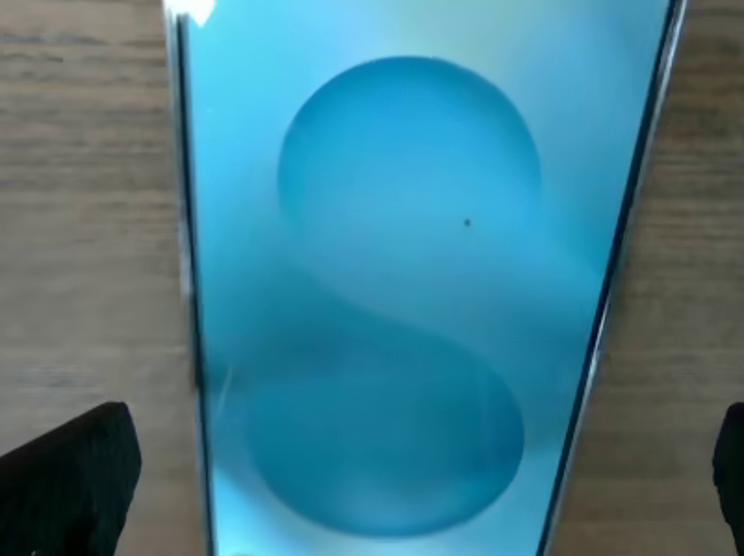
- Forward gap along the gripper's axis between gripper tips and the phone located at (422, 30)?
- 18 millimeters forward.
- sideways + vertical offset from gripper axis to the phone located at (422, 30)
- 1 millimeter left; 59 millimeters up.
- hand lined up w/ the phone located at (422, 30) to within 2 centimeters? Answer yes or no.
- No.
